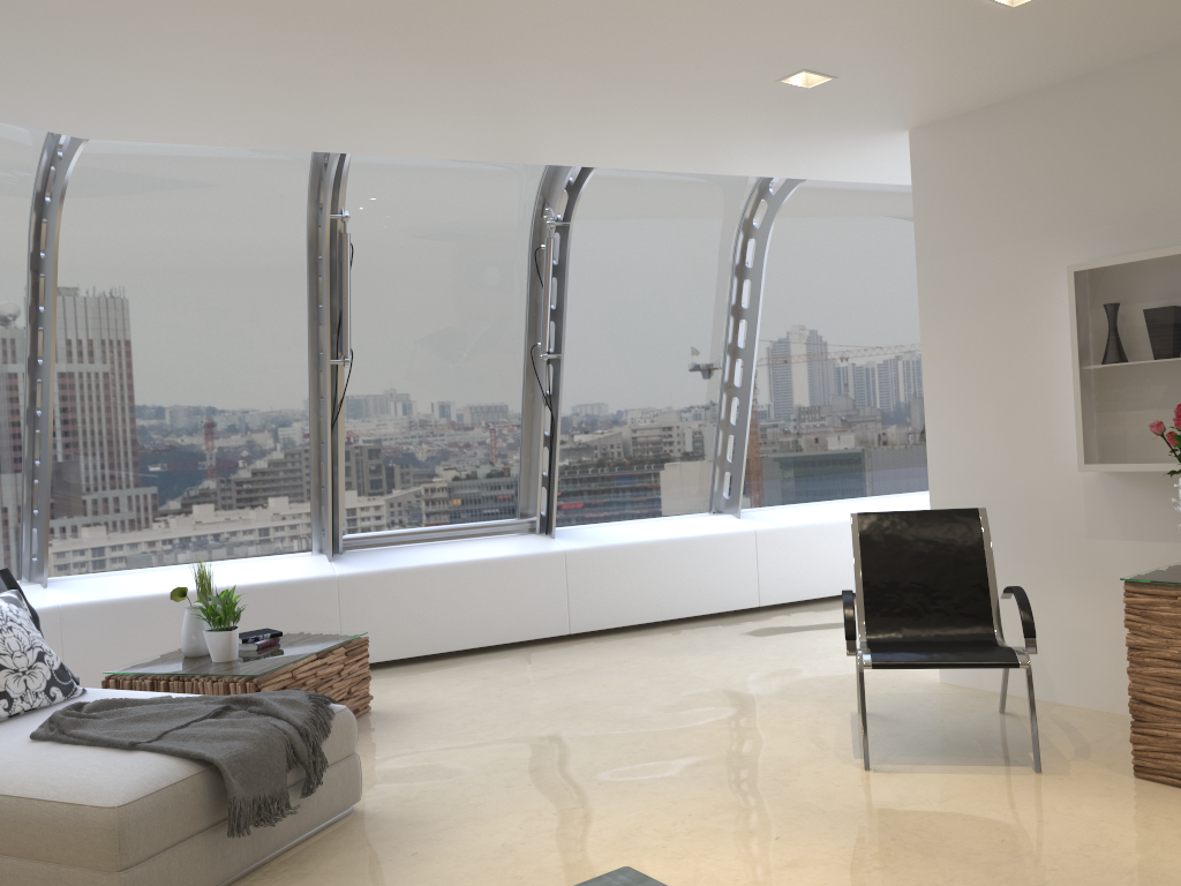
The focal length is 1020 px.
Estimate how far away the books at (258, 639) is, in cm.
528.8
